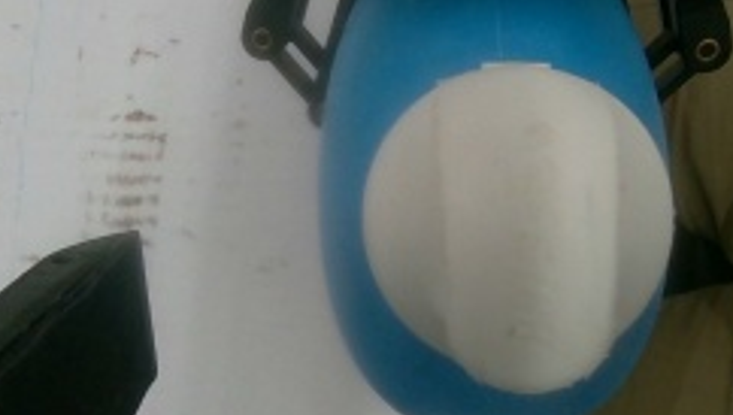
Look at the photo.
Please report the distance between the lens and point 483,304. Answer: 6.2 cm.
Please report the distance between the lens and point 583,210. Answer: 6.0 cm.
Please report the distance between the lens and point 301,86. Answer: 16.3 cm.
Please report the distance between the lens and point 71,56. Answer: 35.6 cm.
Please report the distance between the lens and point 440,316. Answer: 6.4 cm.
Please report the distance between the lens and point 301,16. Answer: 14.2 cm.
